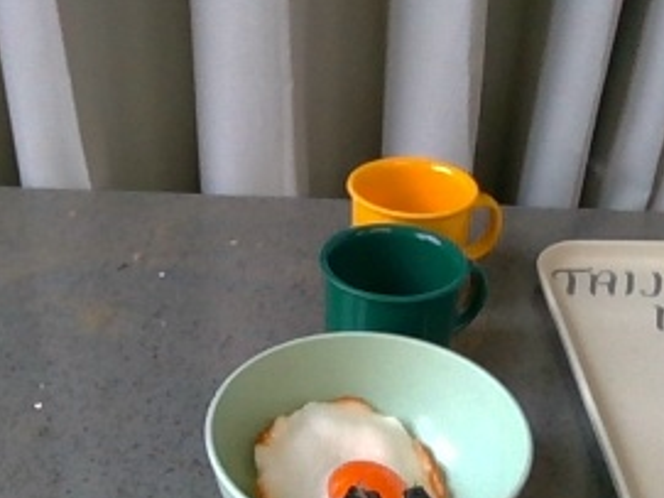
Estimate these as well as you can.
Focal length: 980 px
Operator: How far is the point at x=481, y=386 from me, looking through this camera? Use inches. Answer in a sentence.
Robot: That's 16.7 inches.
Operator: How far is the point at x=77, y=415 from me, looking through this camera? Use inches. Answer in a sentence.
Robot: That's 18.8 inches.
Operator: How far is the point at x=430, y=224 from me, looking through this camera? Use inches. Answer in a sentence.
Robot: That's 21.3 inches.
Operator: How far is the point at x=192, y=165 from me, looking through this camera? Use inches. Answer in a sentence.
Robot: That's 28.9 inches.
